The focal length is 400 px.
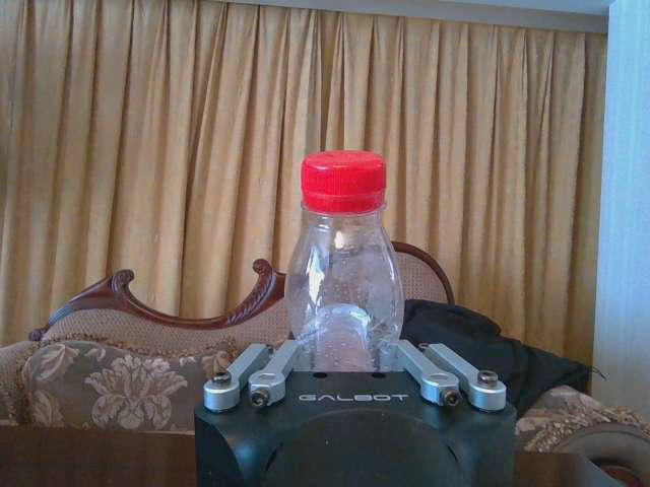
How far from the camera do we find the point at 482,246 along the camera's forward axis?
222.7 centimetres

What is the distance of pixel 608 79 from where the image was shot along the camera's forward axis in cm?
181.1

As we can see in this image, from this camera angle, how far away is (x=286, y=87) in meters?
2.161

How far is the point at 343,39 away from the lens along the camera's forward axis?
2.201 m

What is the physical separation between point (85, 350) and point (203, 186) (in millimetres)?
1082

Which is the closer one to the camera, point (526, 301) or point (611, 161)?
point (611, 161)

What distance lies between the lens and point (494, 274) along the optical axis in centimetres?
223.8

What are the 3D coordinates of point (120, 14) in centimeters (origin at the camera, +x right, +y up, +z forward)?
(-108.2, 125.4, 213.1)

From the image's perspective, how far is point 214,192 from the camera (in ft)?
7.104

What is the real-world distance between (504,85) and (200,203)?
1.830m

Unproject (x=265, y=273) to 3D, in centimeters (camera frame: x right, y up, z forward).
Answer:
(-22.6, -11.2, 164.0)

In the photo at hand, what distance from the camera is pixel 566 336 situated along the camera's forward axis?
2.219 meters

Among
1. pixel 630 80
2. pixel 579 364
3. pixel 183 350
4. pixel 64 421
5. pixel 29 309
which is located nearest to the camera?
pixel 579 364

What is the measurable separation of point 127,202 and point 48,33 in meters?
0.993

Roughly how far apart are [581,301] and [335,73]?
188.7cm

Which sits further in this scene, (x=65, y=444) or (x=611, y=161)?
(x=611, y=161)

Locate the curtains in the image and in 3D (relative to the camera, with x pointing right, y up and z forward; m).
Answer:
[202, 152], at (-0.640, 0.508, 2.154)

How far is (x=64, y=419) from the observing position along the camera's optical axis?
124.2 centimetres
